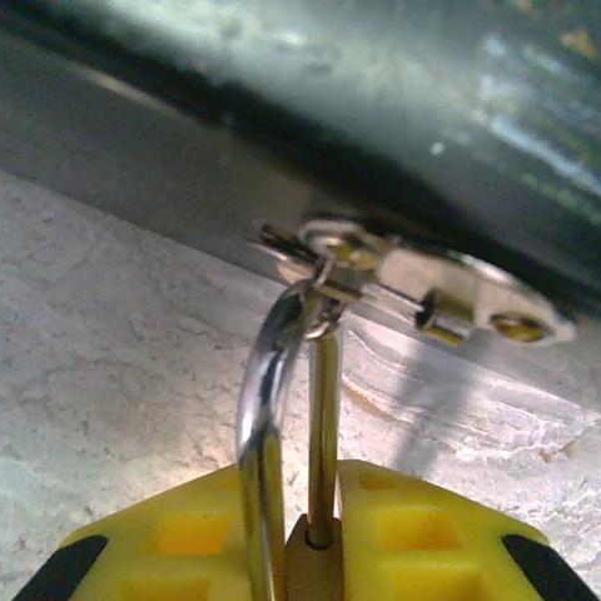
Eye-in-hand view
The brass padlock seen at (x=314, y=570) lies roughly 17 mm from the fingertips.
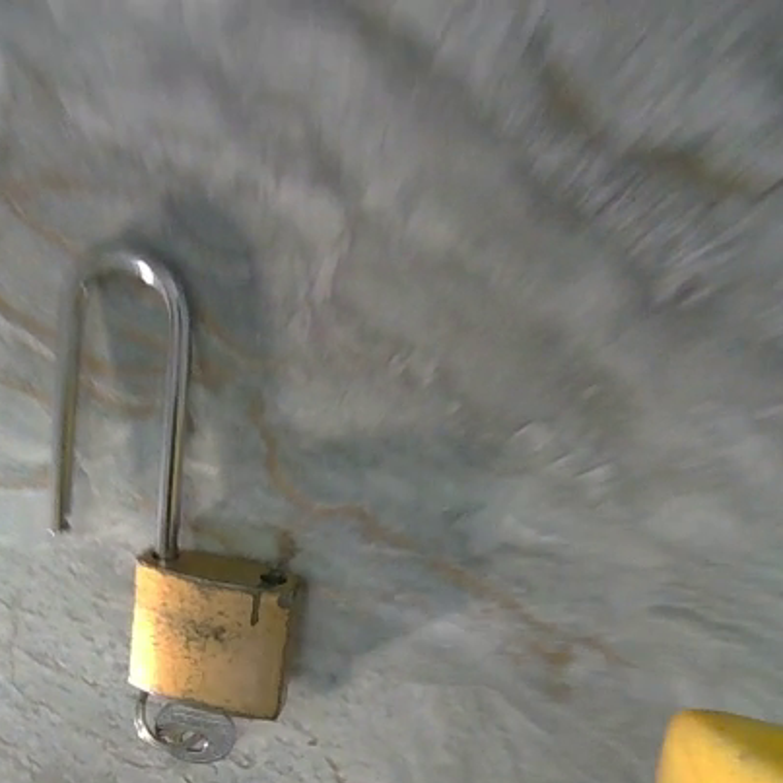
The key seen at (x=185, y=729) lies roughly 70 mm from the fingertips.
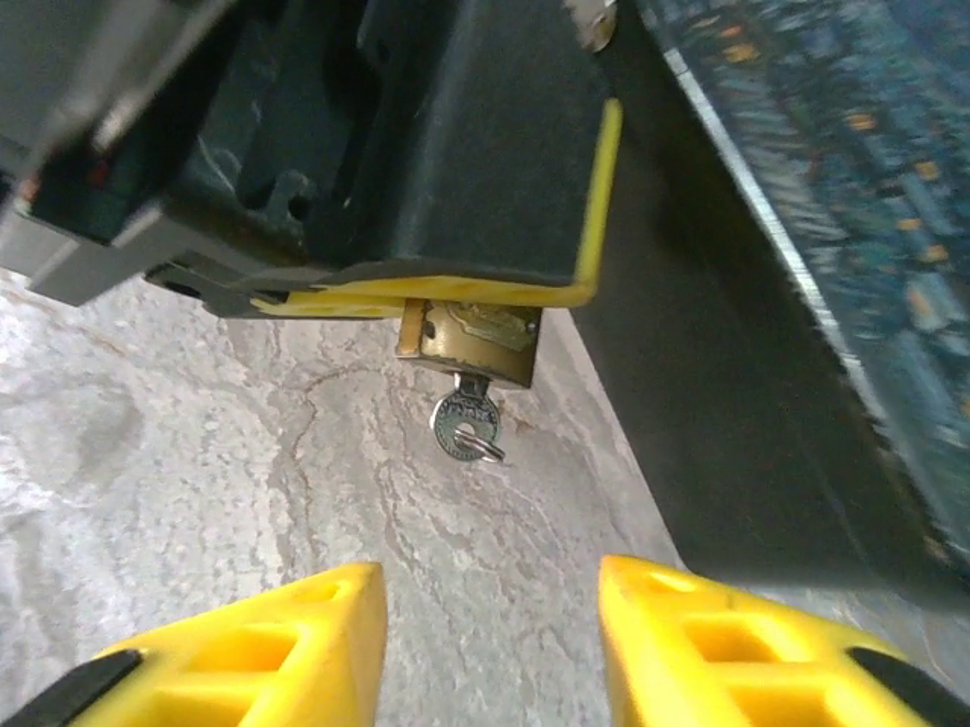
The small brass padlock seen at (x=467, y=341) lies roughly 45 mm from the fingertips.
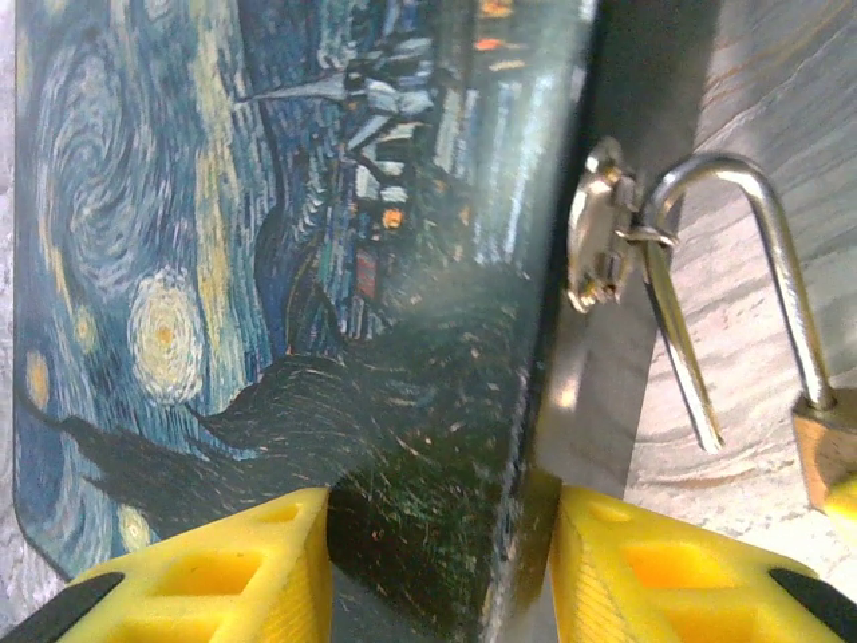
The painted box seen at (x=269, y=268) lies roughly 55 mm from the fingertips.
